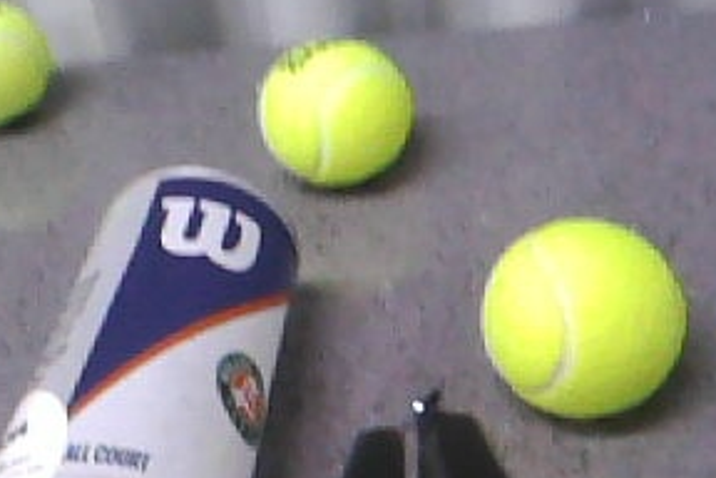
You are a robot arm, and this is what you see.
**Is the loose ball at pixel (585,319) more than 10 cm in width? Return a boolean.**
false

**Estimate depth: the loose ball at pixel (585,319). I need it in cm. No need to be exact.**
About 38 cm from the camera.

